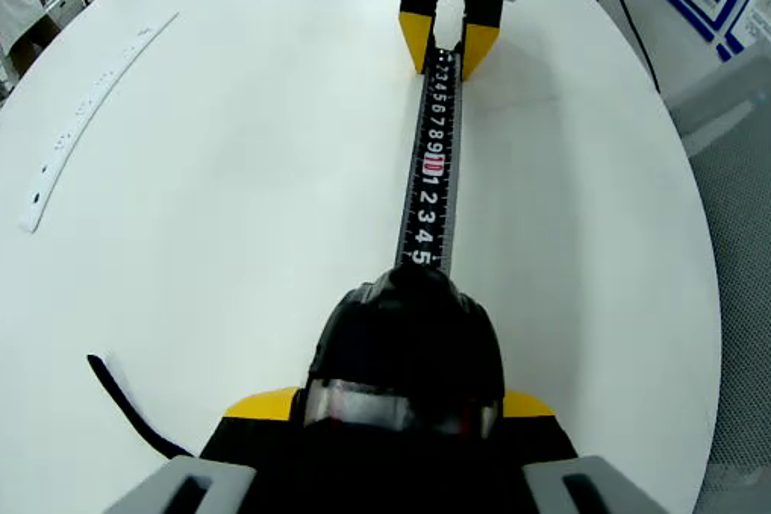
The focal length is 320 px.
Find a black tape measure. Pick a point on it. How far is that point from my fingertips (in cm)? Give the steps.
Where the fingertips would meet: pixel (408, 396), depth ~ 11.6 cm
Black tape measure: pixel (433, 175), depth ~ 15.3 cm
Forward = object depth - fingertip depth = 15.3 - 11.6 = 3.7 cm
Right of the fingertips ~ 1.3 cm
Down from the fingertips ~ -9.3 cm
Straight-line distance = sqrt(forward**2 + right**2 + down**2) = sqrt(3.7**2 + 1.3**2 + (-9.3)**2) = 10.1 cm
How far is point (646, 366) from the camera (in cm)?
14.0
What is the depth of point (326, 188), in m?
0.164
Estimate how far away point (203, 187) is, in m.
0.159
